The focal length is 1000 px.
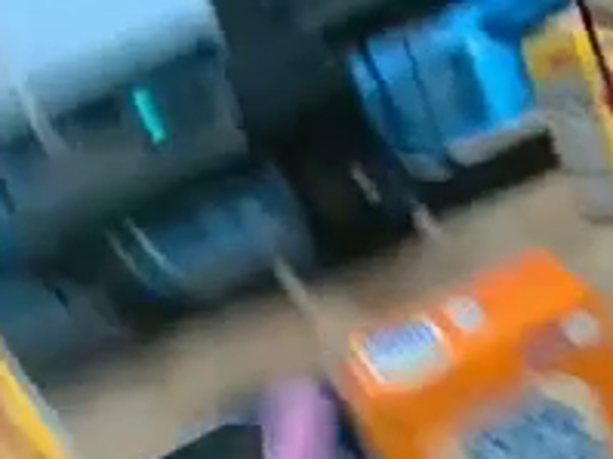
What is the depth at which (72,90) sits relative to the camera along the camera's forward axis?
10.167 ft

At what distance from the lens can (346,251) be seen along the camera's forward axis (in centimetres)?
75.1

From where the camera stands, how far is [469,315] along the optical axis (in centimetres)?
27.5

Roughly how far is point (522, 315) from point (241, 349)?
17.60 inches

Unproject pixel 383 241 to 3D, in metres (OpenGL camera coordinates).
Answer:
(0.060, -0.009, -0.748)

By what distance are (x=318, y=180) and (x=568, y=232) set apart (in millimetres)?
199

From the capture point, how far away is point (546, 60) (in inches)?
23.35

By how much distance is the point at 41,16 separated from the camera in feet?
10.01

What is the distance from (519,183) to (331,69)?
168mm

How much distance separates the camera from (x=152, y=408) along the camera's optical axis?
2.194 feet

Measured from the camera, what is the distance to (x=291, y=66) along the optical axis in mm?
719

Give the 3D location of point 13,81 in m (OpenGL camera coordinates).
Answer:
(-0.816, 0.419, -3.091)

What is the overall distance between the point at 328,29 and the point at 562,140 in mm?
549

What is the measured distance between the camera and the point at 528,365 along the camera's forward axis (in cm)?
26.8

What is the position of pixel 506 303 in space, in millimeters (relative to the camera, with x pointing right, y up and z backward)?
(56, -21, -274)

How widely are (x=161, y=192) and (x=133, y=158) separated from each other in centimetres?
14.2

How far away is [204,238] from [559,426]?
0.69m

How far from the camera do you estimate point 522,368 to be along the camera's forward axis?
268 millimetres
